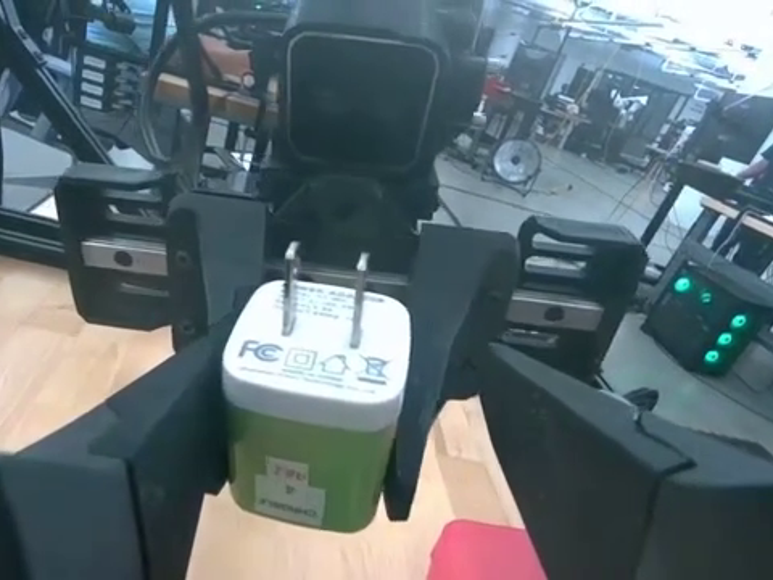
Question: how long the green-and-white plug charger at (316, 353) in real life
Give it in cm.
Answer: 4.7 cm.

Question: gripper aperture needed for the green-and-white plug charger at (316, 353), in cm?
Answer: The green-and-white plug charger at (316, 353): about 3.1 cm.

